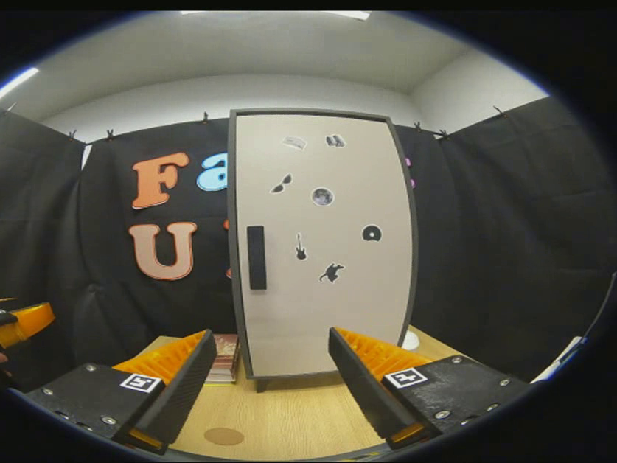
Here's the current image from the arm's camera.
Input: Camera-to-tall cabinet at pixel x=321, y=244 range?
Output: 47.3cm
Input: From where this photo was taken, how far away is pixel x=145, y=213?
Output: 85.0cm
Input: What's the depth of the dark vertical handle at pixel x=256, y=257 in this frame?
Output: 43.1cm
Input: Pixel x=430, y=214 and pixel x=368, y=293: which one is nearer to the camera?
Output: pixel x=368, y=293
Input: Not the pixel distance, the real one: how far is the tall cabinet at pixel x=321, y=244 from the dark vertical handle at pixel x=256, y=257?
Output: 13.5cm
